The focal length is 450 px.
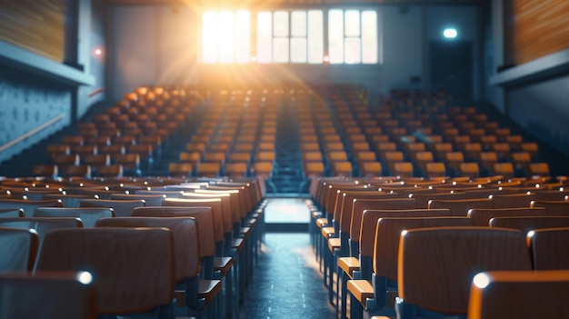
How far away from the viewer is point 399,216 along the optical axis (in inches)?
67.6

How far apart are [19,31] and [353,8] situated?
331 inches

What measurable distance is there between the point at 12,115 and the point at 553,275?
9260 mm

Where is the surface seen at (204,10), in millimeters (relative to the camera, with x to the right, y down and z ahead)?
(-2256, -4229, 12828)

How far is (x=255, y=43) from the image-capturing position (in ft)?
42.1

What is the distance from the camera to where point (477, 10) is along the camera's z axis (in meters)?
12.3

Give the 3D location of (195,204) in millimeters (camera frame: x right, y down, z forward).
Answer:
(-415, 213, 2115)

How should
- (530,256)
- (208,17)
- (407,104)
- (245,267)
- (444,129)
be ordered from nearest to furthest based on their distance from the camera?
(530,256)
(245,267)
(444,129)
(407,104)
(208,17)

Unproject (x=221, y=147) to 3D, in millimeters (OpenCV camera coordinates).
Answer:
(-1096, -205, 7844)

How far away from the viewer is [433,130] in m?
9.18

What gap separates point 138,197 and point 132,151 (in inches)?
216

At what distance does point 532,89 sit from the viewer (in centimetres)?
955

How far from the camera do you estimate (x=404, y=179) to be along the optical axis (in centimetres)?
503

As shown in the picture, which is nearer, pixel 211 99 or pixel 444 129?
pixel 444 129

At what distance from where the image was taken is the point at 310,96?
11.3 metres

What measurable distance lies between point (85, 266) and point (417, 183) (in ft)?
12.0

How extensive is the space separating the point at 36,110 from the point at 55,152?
6.39ft

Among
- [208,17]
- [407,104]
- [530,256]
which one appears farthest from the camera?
[208,17]

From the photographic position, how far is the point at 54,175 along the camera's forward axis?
21.1 feet

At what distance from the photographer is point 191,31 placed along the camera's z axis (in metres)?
12.8

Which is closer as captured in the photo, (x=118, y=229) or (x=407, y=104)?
(x=118, y=229)

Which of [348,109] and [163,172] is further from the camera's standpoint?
[348,109]

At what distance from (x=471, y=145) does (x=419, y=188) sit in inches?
196
